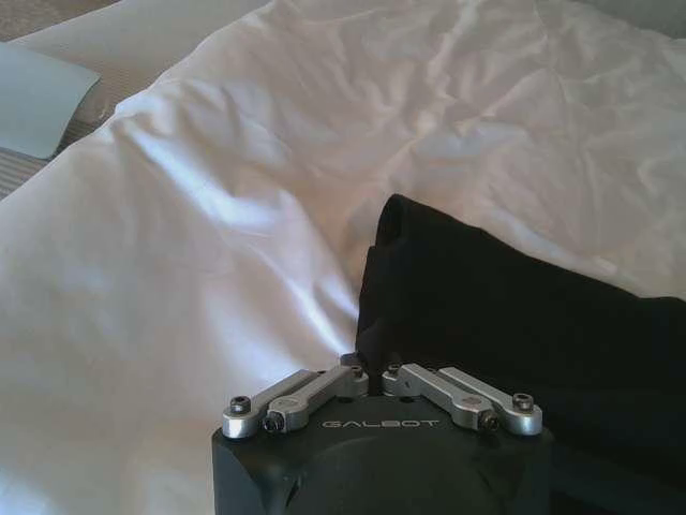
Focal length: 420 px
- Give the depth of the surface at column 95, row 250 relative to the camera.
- 0.234 m
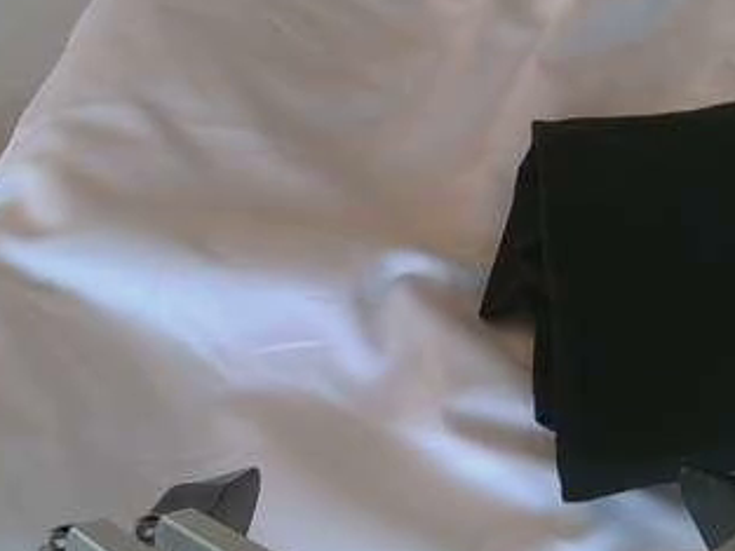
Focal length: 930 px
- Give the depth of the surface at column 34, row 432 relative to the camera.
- 0.280 m
